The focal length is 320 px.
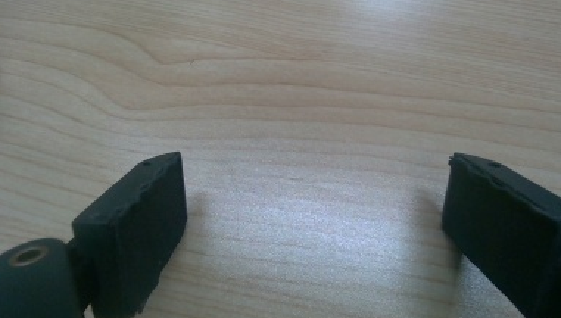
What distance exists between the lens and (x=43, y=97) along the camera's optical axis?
5.04 inches

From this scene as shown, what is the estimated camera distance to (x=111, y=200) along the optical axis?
0.065 meters

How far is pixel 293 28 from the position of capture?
0.468 ft

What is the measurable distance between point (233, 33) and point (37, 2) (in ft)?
0.325

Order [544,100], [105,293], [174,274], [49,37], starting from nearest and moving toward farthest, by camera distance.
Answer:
[105,293], [174,274], [544,100], [49,37]

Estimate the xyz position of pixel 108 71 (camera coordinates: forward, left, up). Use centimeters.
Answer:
(13.3, 7.2, 3.7)

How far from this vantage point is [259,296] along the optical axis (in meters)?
0.094

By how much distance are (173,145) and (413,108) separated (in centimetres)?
9.2

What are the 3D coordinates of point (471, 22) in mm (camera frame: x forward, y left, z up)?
(142, -88, 62)

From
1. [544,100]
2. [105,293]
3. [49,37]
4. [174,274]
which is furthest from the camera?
[49,37]

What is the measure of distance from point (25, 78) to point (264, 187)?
0.365 ft

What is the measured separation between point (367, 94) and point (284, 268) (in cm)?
7.3

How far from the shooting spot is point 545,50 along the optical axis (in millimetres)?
134

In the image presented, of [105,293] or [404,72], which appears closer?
[105,293]

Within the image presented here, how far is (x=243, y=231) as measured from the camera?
10.3cm

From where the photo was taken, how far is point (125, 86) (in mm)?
130

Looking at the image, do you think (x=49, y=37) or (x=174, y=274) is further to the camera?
(x=49, y=37)

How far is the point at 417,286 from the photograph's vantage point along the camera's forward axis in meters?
0.094

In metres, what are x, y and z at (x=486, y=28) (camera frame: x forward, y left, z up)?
(0.140, -0.093, 0.059)

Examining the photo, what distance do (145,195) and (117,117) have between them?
6.8cm

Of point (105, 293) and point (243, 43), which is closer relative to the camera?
point (105, 293)

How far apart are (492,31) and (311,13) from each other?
8.2 centimetres

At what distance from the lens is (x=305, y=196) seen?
0.353ft
